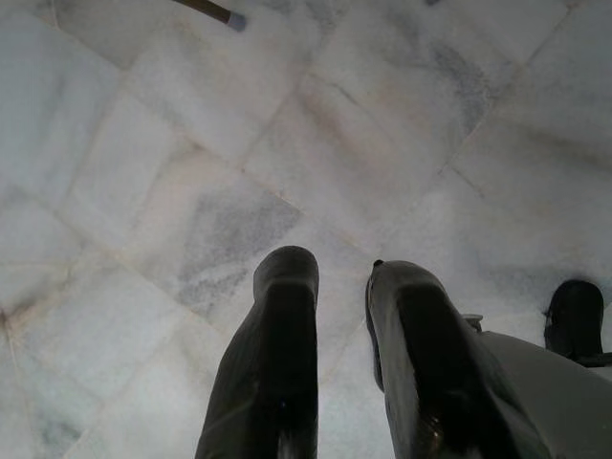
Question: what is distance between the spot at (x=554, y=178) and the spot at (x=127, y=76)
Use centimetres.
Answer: Approximately 74.2 cm

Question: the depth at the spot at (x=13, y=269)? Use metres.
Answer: Approximately 0.707 m

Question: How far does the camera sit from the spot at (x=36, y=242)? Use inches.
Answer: Approximately 27.7 in

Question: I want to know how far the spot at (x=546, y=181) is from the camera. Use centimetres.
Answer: Approximately 59.5 cm

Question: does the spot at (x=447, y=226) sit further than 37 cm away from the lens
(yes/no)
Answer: Yes

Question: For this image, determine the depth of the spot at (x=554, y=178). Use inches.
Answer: Approximately 23.4 in

